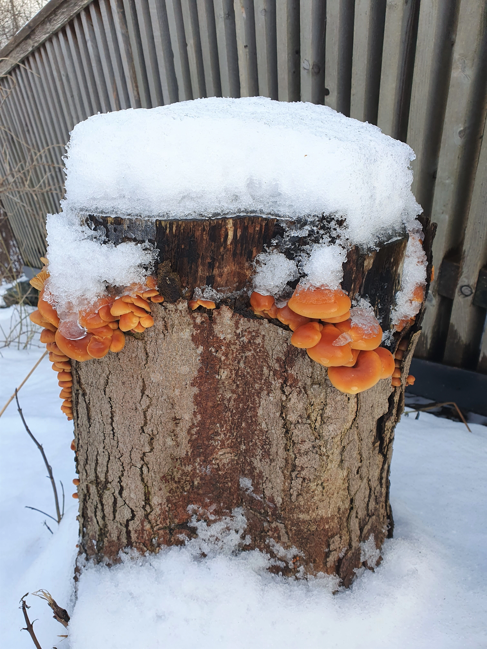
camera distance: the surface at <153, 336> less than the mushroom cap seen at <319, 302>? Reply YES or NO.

NO.

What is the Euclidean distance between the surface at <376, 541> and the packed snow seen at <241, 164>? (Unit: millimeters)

Roughly 443 mm.

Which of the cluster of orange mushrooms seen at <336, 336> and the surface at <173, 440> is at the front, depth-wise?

Closer: the cluster of orange mushrooms seen at <336, 336>

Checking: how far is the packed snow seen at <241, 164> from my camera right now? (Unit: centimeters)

Somewhere near 44.3 cm.

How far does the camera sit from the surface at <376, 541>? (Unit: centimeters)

Around 59.6 cm.

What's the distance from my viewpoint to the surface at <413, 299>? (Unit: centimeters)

Around 51.0 cm.

